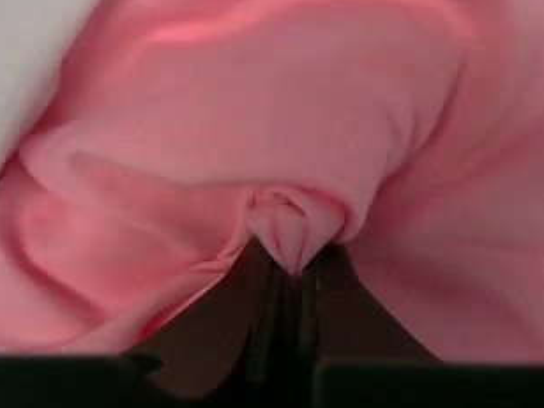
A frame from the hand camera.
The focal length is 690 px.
How far does the camera sit from pixel (412, 173), in inches? 6.2 inches
Which is more close to camera, pixel (453, 377) or pixel (366, 196)? pixel (453, 377)
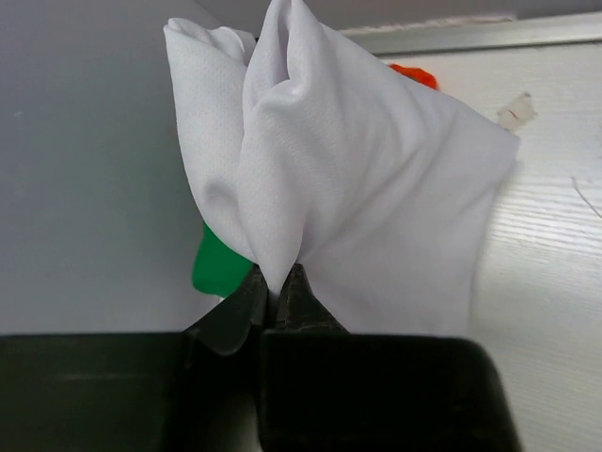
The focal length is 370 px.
How far does the camera sit from pixel (55, 221), in inches? 12.1 inches
Which is more close to camera, pixel (540, 75) or pixel (441, 53)? pixel (540, 75)
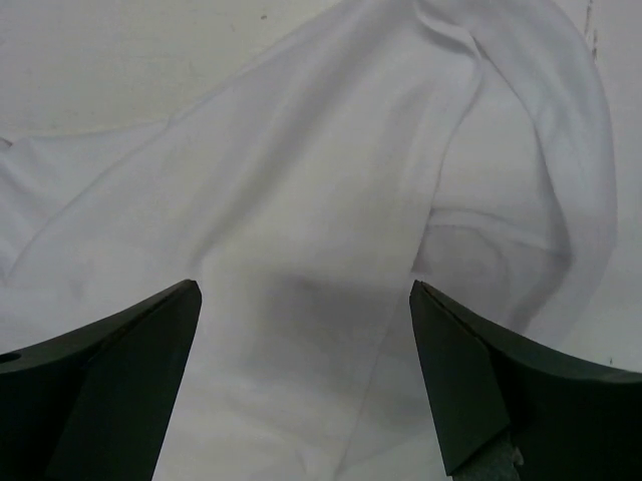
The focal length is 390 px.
How far does the camera sit from pixel (592, 225), in inches? 7.6 inches
Which is more close to camera, pixel (146, 273) or pixel (48, 348)? pixel (48, 348)
